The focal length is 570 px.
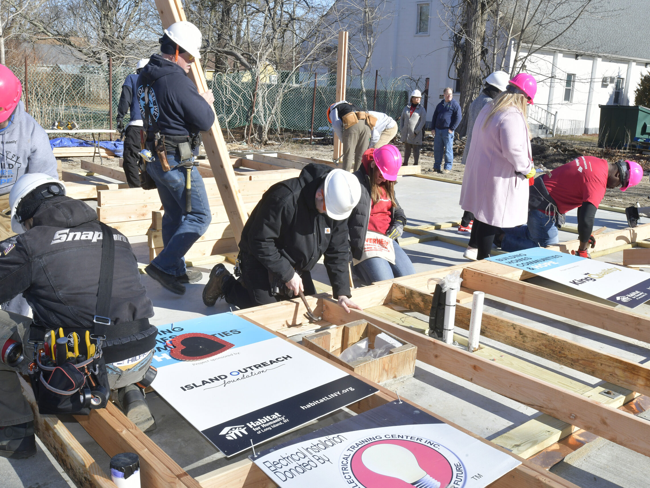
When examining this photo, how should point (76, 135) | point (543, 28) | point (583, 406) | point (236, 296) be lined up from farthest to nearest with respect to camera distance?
point (543, 28), point (76, 135), point (236, 296), point (583, 406)

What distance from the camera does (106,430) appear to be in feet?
7.32

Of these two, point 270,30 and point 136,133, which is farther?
point 270,30

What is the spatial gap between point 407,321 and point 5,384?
8.18 feet

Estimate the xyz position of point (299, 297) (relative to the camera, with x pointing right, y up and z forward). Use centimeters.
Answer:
(-17, -35, 379)

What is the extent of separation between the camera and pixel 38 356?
83.0 inches

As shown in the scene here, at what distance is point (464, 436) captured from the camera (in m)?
2.17

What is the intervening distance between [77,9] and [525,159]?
2152cm

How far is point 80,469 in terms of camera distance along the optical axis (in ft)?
6.72

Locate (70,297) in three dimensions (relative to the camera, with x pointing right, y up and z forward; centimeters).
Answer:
(-96, -20, 216)

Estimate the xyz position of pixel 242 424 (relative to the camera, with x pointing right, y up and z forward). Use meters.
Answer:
(-0.33, -0.71, 2.25)

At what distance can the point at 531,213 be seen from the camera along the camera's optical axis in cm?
549

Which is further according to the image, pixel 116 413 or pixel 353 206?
pixel 353 206

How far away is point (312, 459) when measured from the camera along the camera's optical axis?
2.01m

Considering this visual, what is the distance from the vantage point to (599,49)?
78.4 feet

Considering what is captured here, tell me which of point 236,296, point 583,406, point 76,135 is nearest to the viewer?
point 583,406

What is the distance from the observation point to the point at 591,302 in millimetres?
3810

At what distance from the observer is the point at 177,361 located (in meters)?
2.77

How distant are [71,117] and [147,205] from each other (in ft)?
36.1

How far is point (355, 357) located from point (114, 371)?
1398mm

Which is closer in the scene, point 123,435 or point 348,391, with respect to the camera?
point 123,435

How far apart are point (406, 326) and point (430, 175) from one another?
7.83 meters

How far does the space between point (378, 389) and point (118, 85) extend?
1476 cm
